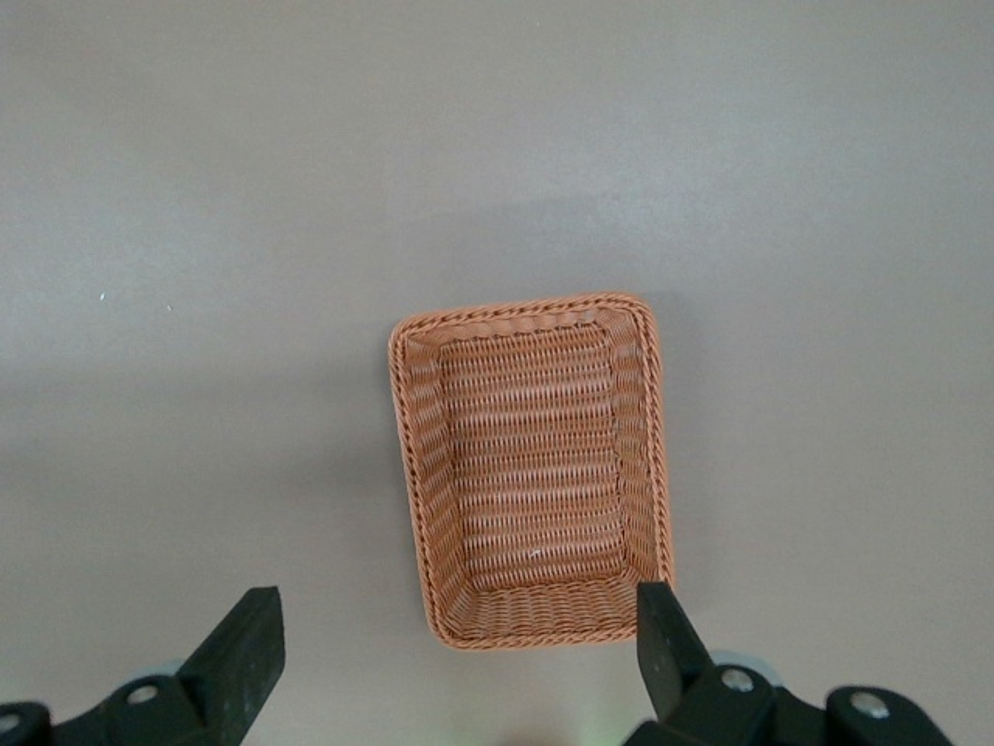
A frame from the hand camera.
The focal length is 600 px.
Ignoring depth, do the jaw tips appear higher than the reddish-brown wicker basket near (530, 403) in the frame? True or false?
false

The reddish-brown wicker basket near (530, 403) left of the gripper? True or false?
false

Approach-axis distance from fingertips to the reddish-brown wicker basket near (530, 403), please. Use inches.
17.5

